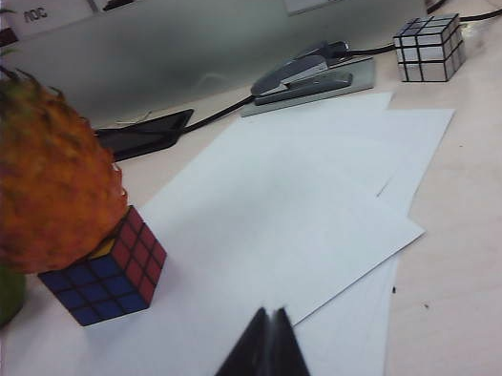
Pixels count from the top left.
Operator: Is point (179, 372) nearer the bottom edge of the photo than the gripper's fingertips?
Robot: Yes.
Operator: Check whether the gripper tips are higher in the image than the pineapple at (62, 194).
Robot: No.
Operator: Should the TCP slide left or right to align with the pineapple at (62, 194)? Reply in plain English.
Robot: In the photo, the pineapple at (62, 194) is found to the left of the gripper.
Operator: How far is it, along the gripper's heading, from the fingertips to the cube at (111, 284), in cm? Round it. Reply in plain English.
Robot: The fingertips would draw level with the cube at (111, 284) after a forward move of 15 cm.
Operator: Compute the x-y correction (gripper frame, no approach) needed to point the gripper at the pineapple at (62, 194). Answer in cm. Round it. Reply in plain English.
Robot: To center the pineapple at (62, 194) on the tool axis, the gripper moves 15 cm left and 9 cm down.
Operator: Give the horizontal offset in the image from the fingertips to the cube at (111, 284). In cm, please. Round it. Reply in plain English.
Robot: The lateral offset of the cube at (111, 284) from the gripper fingertips is 14 cm left.
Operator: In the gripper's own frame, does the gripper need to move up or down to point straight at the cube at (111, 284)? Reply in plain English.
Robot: In the gripper's frame, pointing straight at the cube at (111, 284) requires the gripper to move down.
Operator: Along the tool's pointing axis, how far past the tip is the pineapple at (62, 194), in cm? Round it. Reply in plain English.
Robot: The fingertips would draw level with the pineapple at (62, 194) after a forward move of 15 cm.
